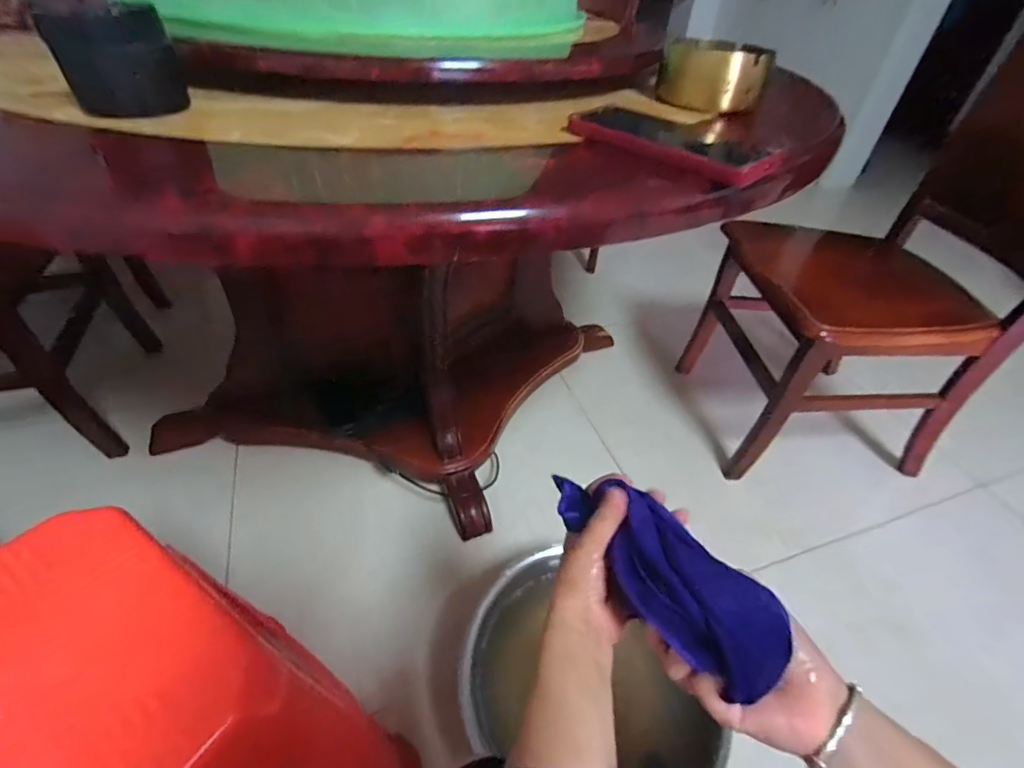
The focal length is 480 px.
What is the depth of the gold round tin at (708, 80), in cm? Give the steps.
Endpoints: (658, 67), (764, 83)
Real size ≈ 11.7 cm
Size in the image = √((764 − 658)² + (83 − 67)²) = 107 px
Distance = focal length × real size ÷ size in the image = 480 × 11.7 ÷ 107 = 52.5 cm
